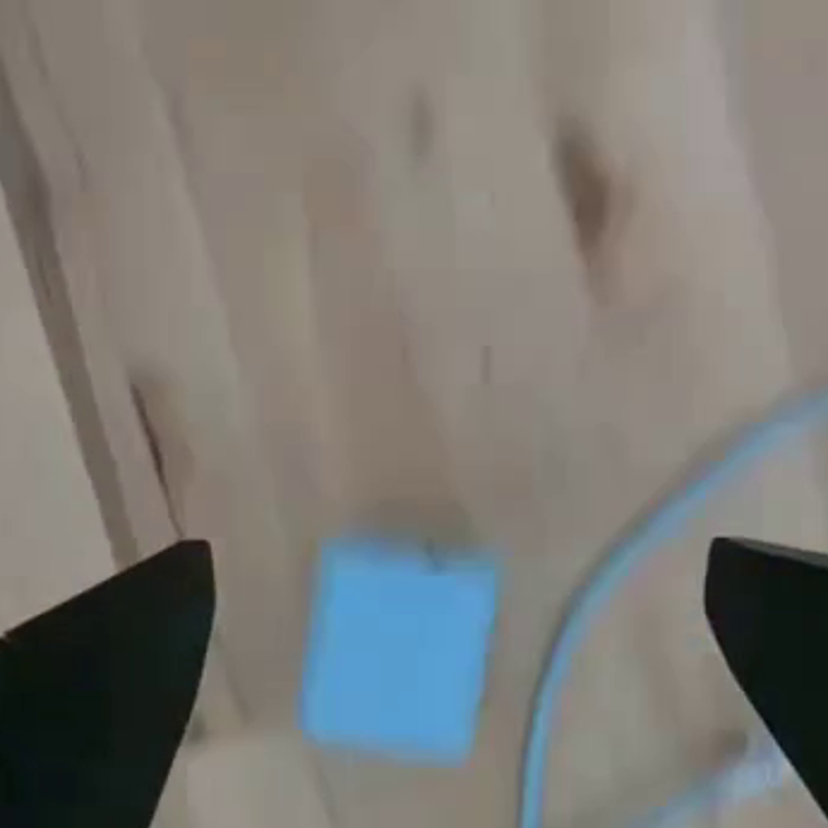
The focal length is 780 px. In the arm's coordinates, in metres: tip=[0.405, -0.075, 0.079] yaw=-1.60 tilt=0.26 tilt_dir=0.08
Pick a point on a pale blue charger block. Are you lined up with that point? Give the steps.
Pale blue charger block: pixel (399, 646)
Spot straight below the gripper: (438, 477)
Offset right in the image ≈ -0.009 m
Offset up in the image ≈ -0.029 m
Image right, in the arm's axes = (cos(yaw), sin(yaw)) = (cos(-1.60), sin(-1.60)) = (-0.029, -1.000)
Image up, in the arm's axes = (-sin(yaw), cos(yaw)) = (1.000, -0.029)
Move = offset right × image right + offset up × image up = -0.009 × (-0.029, -1.000) + (-0.029) × (1.000, -0.029) = (-0.029, 0.010) m
Target = tip + move = (0.405, -0.075) + (-0.029, 0.010) = (0.376, -0.065) m
Distance to move = √((-0.029)² + 0.010²) = 0.031 m
Lined up (within 0.02 m)? 0.031 ≥ 0.02, so no
